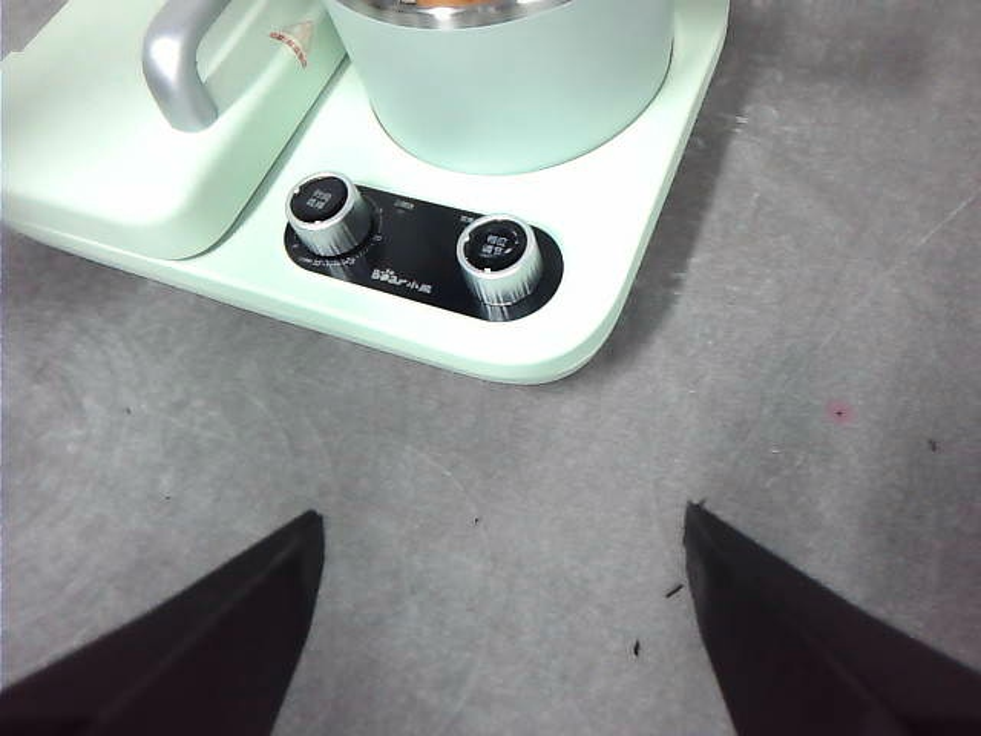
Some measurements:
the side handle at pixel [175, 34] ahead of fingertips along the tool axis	22 cm
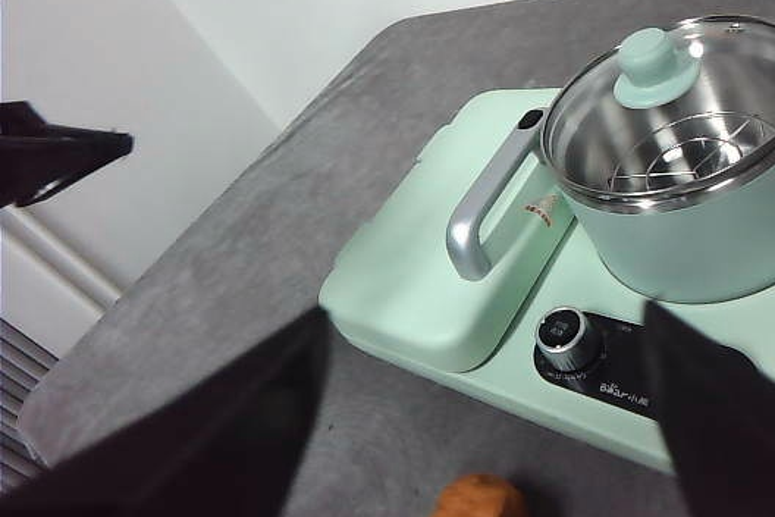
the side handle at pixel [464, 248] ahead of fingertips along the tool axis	27 cm
